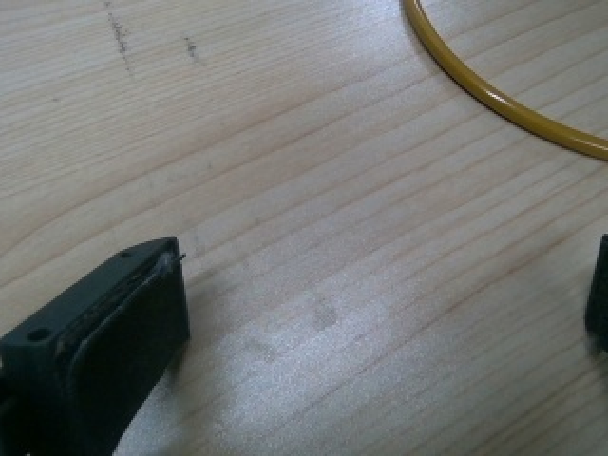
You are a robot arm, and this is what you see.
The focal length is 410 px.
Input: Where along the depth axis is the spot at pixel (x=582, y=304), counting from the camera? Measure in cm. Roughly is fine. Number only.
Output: 13
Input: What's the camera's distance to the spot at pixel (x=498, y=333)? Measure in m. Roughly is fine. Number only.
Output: 0.13
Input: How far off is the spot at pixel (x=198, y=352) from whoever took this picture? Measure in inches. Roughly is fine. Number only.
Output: 5
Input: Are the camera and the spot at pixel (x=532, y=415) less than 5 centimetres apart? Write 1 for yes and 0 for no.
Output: 0
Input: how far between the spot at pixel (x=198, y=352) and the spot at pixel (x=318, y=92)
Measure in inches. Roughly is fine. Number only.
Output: 4
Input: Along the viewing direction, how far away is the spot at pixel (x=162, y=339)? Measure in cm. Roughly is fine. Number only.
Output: 9
